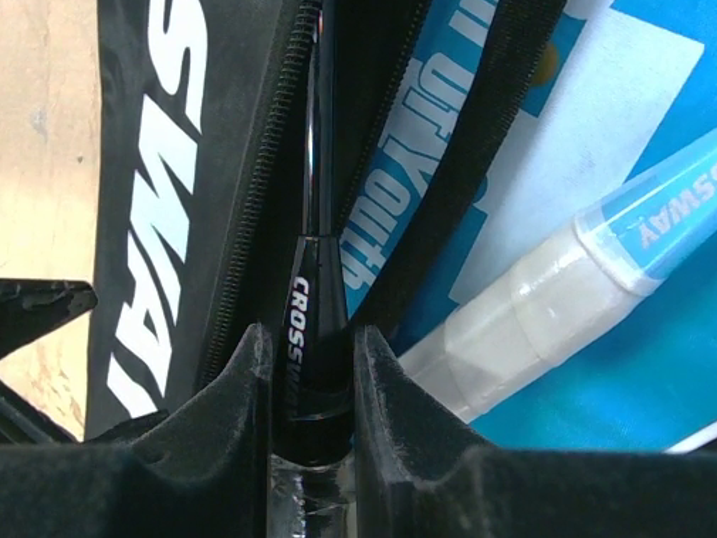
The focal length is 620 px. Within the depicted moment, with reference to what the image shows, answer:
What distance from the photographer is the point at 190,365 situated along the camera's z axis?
0.213 m

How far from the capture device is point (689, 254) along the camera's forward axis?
141 mm

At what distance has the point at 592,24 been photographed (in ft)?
0.466

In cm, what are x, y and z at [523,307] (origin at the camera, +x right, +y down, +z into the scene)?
(3.8, 0.9, 14.6)

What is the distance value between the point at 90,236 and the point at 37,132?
6.5 centimetres

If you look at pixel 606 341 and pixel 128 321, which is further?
pixel 128 321

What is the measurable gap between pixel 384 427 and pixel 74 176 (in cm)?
26.5

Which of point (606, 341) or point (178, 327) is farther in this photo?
point (178, 327)

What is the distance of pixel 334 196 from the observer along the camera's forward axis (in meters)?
0.134

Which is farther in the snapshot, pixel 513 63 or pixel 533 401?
pixel 533 401

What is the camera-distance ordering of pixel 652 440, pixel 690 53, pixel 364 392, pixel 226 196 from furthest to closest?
pixel 226 196
pixel 652 440
pixel 690 53
pixel 364 392

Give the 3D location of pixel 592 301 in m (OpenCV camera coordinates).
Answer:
(0.051, 0.007, 0.138)

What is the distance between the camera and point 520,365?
15.1cm

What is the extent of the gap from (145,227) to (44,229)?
0.129 metres

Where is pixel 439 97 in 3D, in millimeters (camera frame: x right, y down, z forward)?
(21, -45, 165)

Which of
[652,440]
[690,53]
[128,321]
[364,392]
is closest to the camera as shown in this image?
[364,392]

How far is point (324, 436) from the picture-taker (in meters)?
0.133

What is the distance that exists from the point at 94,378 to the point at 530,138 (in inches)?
8.88

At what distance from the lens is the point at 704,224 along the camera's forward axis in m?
0.126

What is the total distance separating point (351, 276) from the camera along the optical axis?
0.195 meters

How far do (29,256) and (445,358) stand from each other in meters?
0.278

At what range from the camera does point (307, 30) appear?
0.133 m

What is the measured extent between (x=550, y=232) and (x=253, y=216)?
0.258ft
